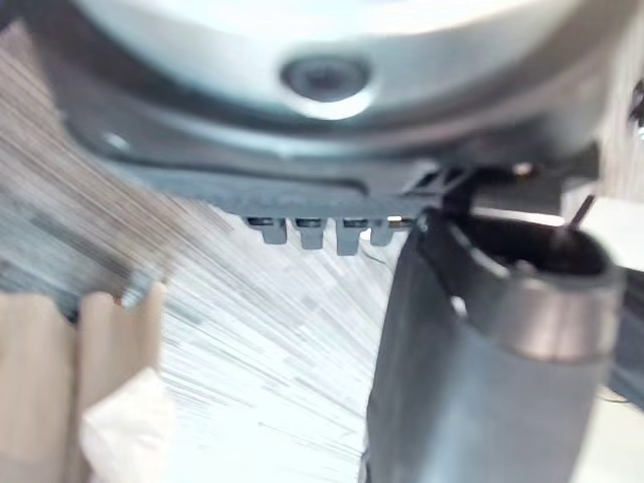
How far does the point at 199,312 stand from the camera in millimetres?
840

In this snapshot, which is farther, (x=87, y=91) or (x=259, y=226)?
(x=259, y=226)

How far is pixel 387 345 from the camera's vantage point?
69 mm

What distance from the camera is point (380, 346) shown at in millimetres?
75

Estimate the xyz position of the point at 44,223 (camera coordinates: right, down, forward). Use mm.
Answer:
(-572, -68, 583)

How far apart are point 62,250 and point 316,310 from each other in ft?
2.41

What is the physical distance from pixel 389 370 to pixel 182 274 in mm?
809

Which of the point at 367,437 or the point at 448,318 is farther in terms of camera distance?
the point at 367,437

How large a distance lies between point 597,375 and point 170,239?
2.644 ft

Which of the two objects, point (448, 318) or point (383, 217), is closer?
point (448, 318)

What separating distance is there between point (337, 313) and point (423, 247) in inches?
45.98

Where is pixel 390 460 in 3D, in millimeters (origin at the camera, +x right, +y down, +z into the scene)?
(12, 43, 64)

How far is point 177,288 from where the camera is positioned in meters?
0.77

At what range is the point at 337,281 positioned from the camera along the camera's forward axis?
3.660 ft

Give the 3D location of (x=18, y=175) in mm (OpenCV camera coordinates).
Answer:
(-574, -150, 531)

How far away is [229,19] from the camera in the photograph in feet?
0.12

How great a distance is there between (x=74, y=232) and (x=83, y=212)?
1.87 inches

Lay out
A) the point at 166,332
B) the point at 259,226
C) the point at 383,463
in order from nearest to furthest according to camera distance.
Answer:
1. the point at 383,463
2. the point at 259,226
3. the point at 166,332

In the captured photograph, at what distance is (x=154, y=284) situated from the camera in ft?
2.17

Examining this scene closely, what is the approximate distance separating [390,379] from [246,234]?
79.9cm

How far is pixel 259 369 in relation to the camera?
3.523ft

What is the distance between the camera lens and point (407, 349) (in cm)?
6.0

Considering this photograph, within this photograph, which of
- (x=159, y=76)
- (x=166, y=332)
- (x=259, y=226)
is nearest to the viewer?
(x=159, y=76)
